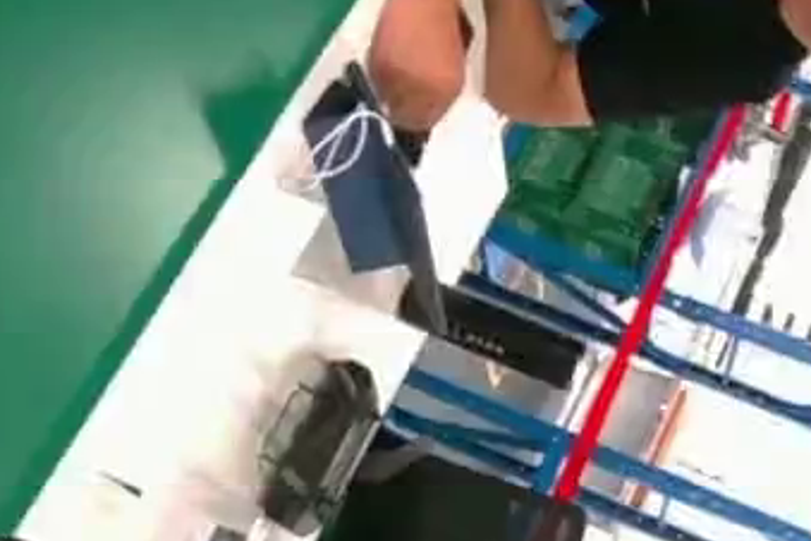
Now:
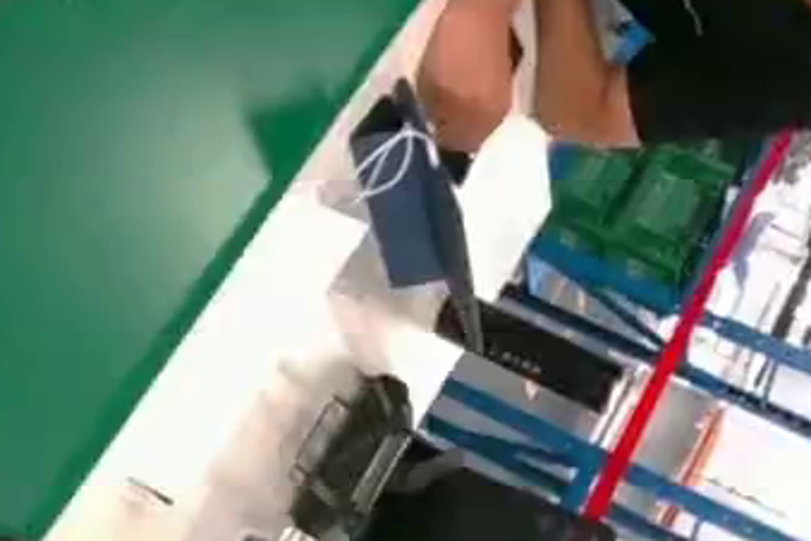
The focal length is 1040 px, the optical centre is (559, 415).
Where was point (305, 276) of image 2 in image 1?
[264, 262]
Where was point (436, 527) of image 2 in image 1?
[406, 516]
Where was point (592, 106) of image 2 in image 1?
[543, 86]
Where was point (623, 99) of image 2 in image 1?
[573, 78]
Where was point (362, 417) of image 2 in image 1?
[328, 403]
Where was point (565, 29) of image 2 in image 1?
[513, 9]
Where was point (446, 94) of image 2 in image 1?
[398, 74]
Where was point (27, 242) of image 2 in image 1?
out of view
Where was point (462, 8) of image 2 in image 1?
out of view
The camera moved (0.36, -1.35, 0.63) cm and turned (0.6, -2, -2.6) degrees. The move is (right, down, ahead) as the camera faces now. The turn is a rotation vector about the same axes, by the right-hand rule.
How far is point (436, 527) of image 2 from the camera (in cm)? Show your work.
Same point in image 1: (406, 516)
Lens distortion: small
Without the rotation = (406, 516) rotated by (-0.6, 2, 2.6) degrees = (438, 520)
Shift in y = 520 - 527 = -7 px, too small to triangulate
Depth ≈ 215.6 cm
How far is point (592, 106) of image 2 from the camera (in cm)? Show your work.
Same point in image 1: (543, 86)
Lens distortion: small
Without the rotation = (543, 86) rotated by (-0.6, 2, 2.6) degrees = (594, 98)
Shift in y = 98 - 106 = -8 px, too small to triangulate
Depth ≈ 122.9 cm
